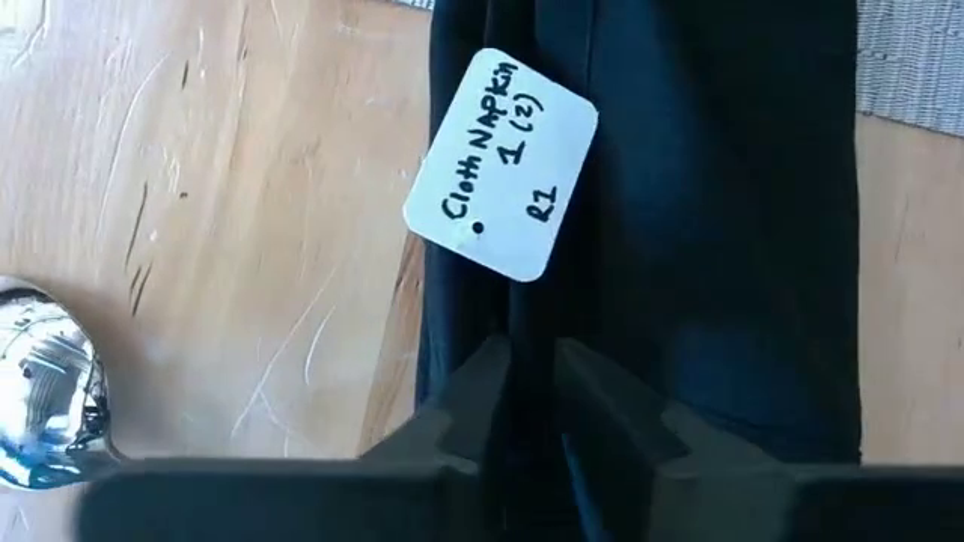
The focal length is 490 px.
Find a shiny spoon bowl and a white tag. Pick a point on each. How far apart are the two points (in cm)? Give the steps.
Shiny spoon bowl: pixel (44, 395), depth ≈ 12.7 cm
White tag: pixel (502, 166), depth ≈ 11.6 cm
Difference in the image plane ≈ 13.3 cm
Depth difference = 12.7 − 11.6 = 1.1 cm
Straight-line distance = √(difference in the image plane² + depth difference²) = √(13.3² + 1.1²) = 13.3 cm
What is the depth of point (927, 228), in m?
0.148
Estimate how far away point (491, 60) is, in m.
0.118
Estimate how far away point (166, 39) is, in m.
0.140
